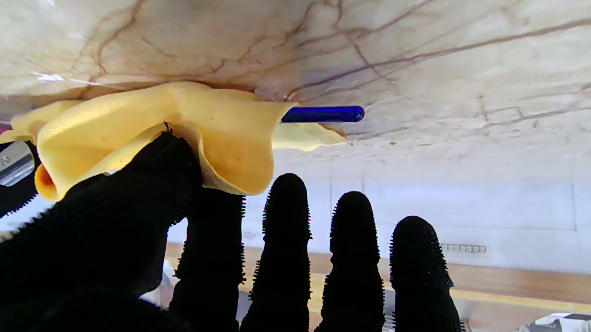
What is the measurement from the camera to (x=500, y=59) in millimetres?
93

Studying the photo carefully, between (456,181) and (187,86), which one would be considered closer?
(187,86)

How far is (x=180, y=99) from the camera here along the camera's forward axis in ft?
0.34

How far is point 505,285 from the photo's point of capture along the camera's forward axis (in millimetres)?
381

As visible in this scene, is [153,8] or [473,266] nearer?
[153,8]

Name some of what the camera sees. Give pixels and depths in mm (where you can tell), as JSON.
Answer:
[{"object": "glass rod", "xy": [322, 114]}, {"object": "marble table", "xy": [427, 36], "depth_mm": 82}, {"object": "yellow cloth", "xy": [169, 117], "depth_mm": 104}]

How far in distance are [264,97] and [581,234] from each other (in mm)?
432

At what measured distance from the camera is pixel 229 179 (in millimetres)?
102

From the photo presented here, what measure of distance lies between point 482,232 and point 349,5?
1.390ft

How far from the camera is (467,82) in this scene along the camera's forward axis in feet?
0.35

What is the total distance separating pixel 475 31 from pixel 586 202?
42.0 centimetres

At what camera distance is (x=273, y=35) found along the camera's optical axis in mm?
82

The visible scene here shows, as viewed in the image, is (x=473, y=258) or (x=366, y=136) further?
(x=473, y=258)

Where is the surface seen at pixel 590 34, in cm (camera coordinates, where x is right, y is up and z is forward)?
(7.0, 3.1, 8.0)

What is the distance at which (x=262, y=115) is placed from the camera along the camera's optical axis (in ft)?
0.35

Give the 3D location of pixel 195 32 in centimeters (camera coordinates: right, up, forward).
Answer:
(-2.6, 3.4, 8.0)

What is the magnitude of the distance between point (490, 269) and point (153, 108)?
435mm

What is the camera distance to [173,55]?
0.301 ft
